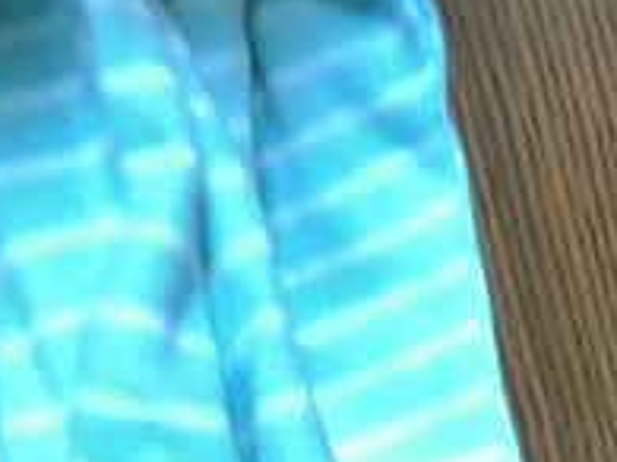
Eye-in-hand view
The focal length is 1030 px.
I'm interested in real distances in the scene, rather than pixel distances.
Work out how far the spot at (7, 425) is from the spot at (96, 280).
Answer: The distance from the spot at (7, 425) to the spot at (96, 280) is 2.6 cm.
i need the depth for the spot at (422, 90)
Answer: Relative to the camera, the spot at (422, 90) sits at a depth of 16.0 cm.
From the spot at (548, 232), how far is the spot at (514, 416)?
Answer: The distance of the spot at (548, 232) from the spot at (514, 416) is about 3.0 cm.
What's the z-distance of the spot at (485, 77) from the camera?
Answer: The spot at (485, 77) sits 17.0 cm from the camera.
From this vantage point, how far off is the spot at (548, 232)?
Answer: The spot at (548, 232) lies at roughly 16.9 cm from the camera.
